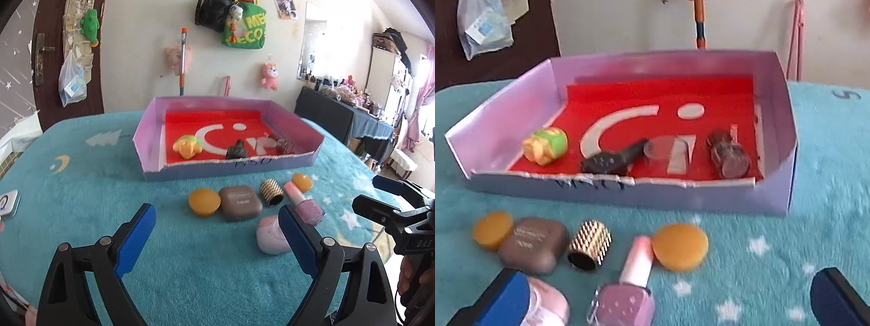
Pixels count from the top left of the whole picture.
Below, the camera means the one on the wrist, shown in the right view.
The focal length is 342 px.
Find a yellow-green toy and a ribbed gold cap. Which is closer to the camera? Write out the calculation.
Yellow-green toy: at (545, 144), depth: about 32.4 cm
Ribbed gold cap: at (589, 244), depth: about 22.2 cm
Depths: 22.2 < 32.4
Answer: ribbed gold cap
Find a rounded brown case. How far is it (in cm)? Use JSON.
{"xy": [533, 244], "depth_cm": 23.1}
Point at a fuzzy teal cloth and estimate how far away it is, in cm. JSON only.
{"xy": [863, 232], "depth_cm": 22.9}
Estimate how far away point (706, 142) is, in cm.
31.8
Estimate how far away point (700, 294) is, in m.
0.207
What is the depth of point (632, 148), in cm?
32.7
